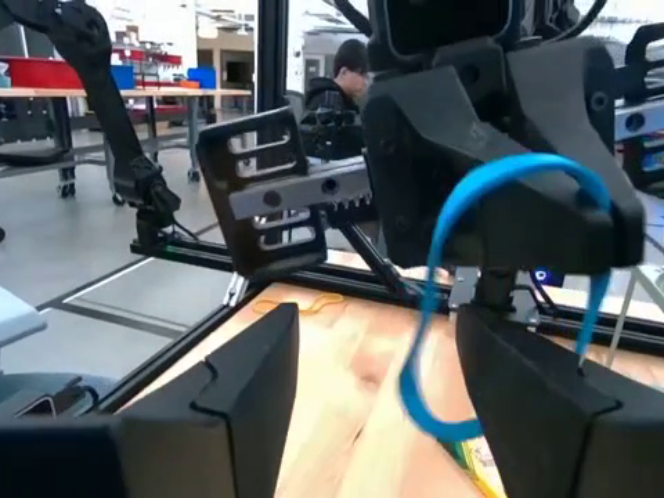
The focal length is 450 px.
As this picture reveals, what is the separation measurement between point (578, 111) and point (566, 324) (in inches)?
23.46

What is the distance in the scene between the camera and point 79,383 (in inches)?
16.92

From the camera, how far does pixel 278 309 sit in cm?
10.0

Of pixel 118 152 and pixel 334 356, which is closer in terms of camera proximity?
pixel 334 356

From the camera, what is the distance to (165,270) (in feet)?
9.43

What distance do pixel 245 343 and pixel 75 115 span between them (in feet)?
16.76

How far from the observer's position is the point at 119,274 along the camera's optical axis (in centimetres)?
276.4

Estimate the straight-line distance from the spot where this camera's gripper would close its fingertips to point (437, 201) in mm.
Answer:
46

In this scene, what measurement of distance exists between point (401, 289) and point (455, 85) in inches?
23.23

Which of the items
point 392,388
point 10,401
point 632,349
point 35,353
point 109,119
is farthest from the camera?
point 35,353

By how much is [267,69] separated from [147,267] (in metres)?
2.53

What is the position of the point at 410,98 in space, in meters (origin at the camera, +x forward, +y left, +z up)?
(0.125, -0.022, 0.042)

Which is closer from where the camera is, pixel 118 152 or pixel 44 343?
pixel 118 152

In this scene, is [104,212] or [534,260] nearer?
[534,260]

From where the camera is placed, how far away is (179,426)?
0.04 meters

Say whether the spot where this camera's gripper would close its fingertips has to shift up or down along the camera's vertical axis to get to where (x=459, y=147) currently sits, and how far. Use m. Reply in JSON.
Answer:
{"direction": "up", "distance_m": 0.043}

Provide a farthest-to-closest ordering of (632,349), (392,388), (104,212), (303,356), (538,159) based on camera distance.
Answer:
1. (104,212)
2. (632,349)
3. (303,356)
4. (392,388)
5. (538,159)

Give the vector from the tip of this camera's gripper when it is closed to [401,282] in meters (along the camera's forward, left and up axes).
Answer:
(0.588, -0.096, -0.034)

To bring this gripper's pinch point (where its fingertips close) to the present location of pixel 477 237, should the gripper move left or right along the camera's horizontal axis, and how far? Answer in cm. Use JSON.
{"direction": "right", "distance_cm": 2.4}

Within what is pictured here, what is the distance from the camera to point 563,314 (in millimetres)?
648

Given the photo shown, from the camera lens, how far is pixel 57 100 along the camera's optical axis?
3.92 metres

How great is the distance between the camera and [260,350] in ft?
0.25

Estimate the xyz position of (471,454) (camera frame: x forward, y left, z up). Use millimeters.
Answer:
(398, -125, -184)

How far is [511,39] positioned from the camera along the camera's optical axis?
0.15 metres

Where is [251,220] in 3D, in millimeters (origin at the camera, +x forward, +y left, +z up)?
(160, 29, 10)

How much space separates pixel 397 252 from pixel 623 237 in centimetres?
7.4

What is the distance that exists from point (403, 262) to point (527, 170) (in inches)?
2.41
